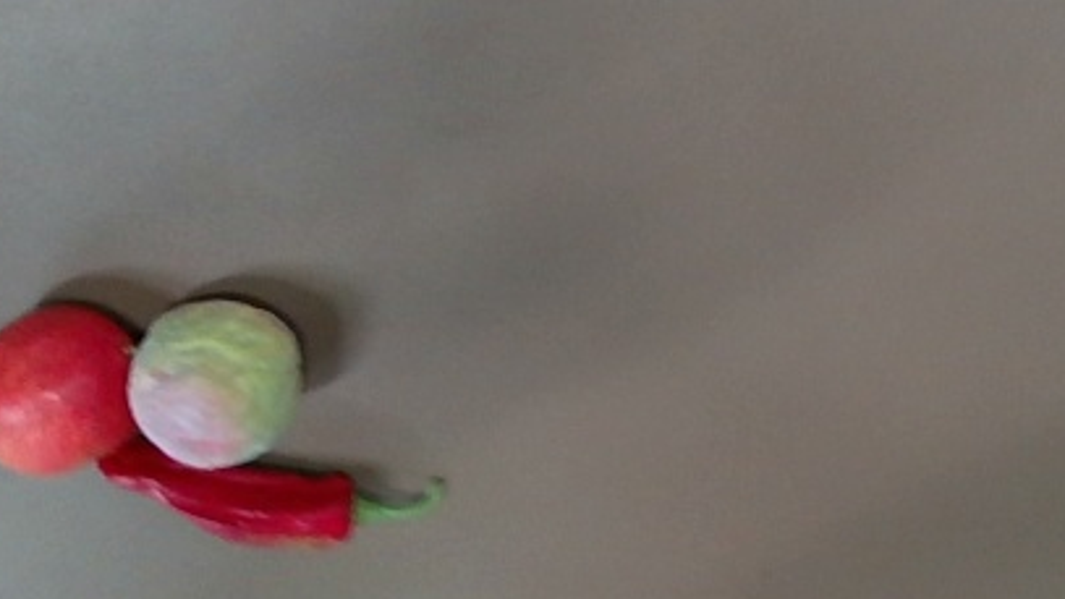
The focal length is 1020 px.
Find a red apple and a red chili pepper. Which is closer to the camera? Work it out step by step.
Red apple: at (40, 393), depth ≈ 44.5 cm
Red chili pepper: at (244, 500), depth ≈ 54.0 cm
Comparison: 44.5 < 54.0
Answer: red apple
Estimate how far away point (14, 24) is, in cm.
40.4
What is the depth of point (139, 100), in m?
0.42
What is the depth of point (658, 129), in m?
0.43
